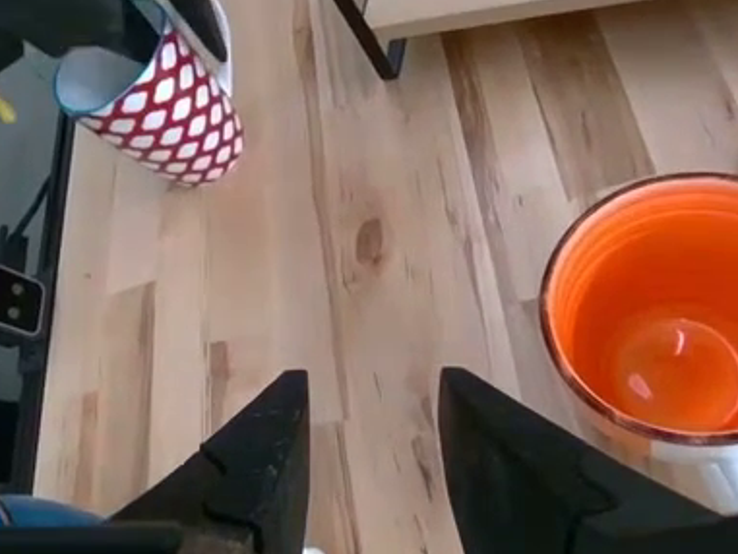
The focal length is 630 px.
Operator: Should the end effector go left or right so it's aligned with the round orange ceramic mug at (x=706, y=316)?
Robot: Right, that's it.
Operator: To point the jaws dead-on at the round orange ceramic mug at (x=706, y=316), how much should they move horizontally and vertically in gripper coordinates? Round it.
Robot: You'd move 15 cm right and 4 cm down.
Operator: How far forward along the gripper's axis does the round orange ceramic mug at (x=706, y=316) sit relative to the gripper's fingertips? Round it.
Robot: Looks like 14 cm.
